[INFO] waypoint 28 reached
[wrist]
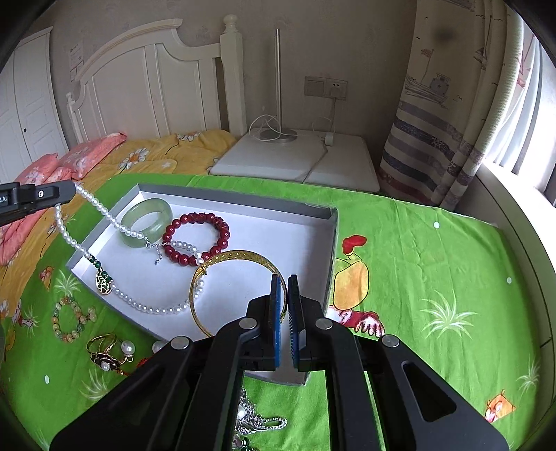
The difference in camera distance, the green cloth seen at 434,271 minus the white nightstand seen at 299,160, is -47.3 cm.
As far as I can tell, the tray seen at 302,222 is 23.8 cm from the camera.
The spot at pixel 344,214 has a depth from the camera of 25.6 cm.
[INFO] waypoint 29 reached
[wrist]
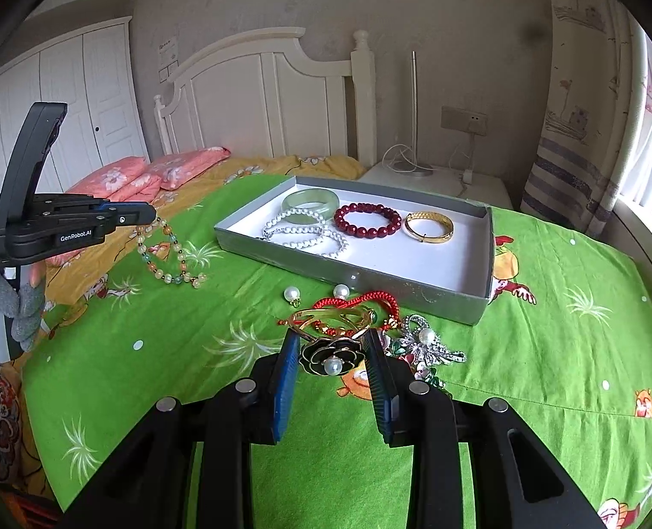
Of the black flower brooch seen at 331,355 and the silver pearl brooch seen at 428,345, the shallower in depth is the black flower brooch.
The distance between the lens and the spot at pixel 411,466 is 11.4 cm.
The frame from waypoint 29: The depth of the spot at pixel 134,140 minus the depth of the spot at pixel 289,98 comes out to 61.2 cm.
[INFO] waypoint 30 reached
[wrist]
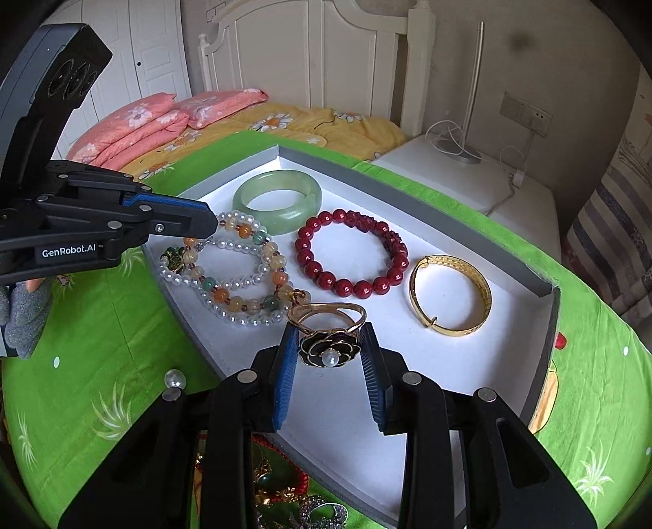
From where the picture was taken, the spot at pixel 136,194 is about 11.5 cm away.
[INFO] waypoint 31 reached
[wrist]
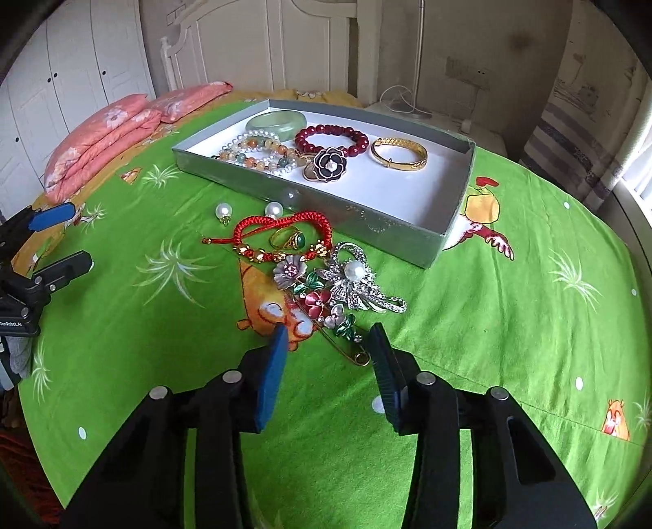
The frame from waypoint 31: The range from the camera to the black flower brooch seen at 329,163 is 19.5 cm.
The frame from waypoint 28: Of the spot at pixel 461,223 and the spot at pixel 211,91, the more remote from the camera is the spot at pixel 211,91.
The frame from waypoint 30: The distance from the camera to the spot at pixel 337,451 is 10.0 cm.
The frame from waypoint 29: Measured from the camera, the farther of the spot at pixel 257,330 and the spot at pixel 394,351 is the spot at pixel 257,330.
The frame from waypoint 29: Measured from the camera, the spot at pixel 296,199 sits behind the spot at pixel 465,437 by 31.3 cm.
